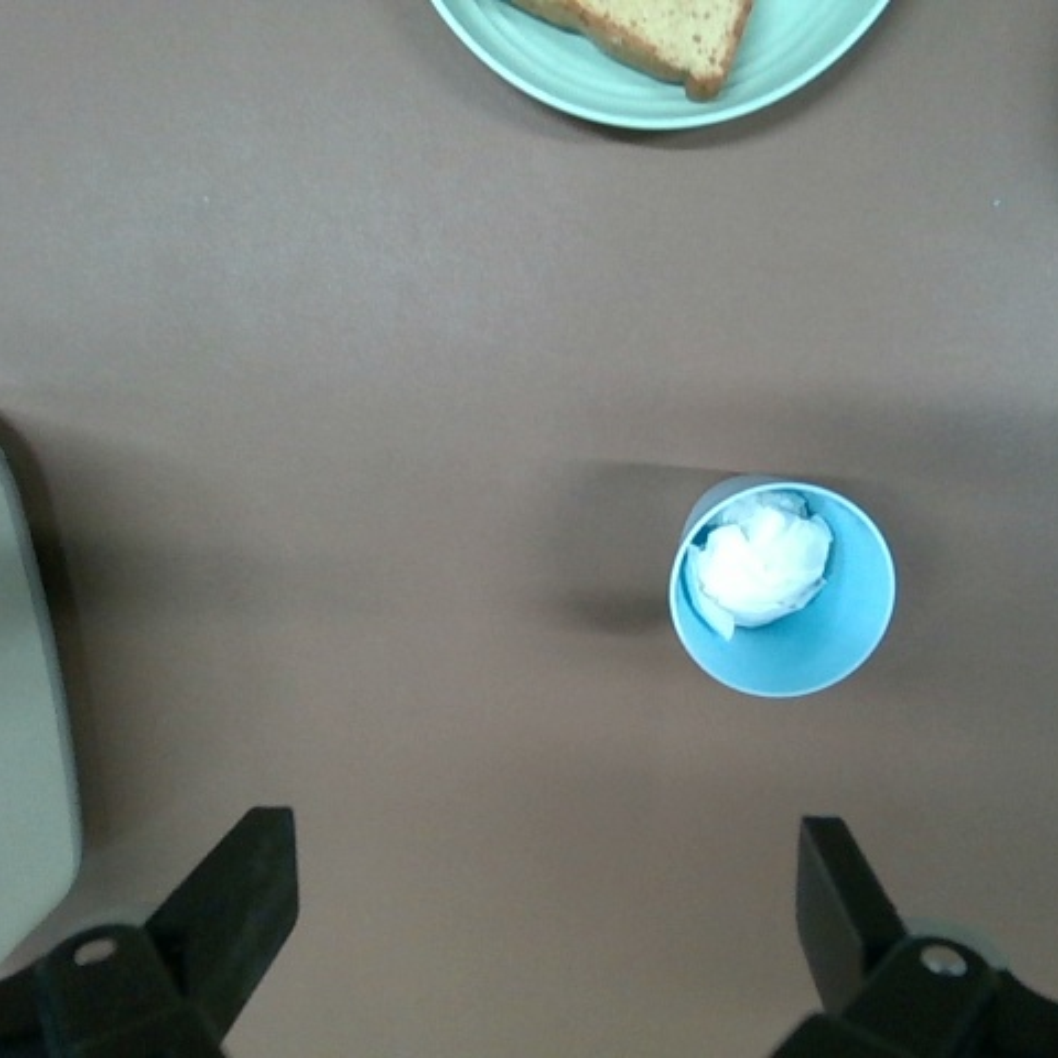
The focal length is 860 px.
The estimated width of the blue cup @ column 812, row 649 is 8 cm.
